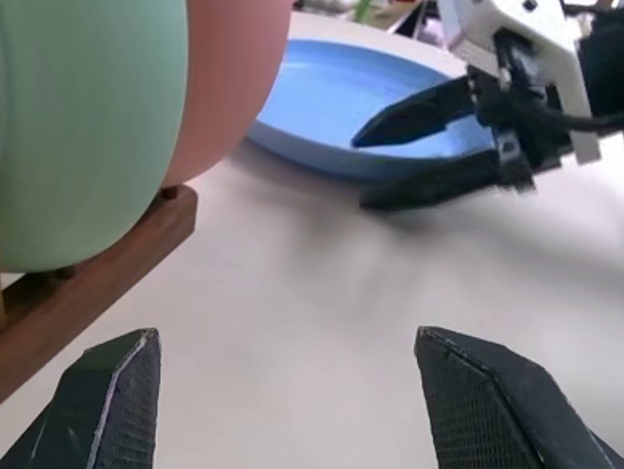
point (103,85) distance from viewpoint: 15 cm
point (247,431) range from camera: 21 cm
point (379,296) depth value: 30 cm
